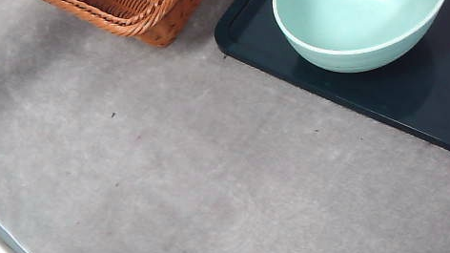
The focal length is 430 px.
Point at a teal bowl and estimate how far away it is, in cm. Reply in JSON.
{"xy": [352, 15], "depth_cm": 36.7}
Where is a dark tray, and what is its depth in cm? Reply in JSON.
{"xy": [434, 93], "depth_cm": 32.0}
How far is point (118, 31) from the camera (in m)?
0.380
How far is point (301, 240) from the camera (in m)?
0.318
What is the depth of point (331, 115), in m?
0.347
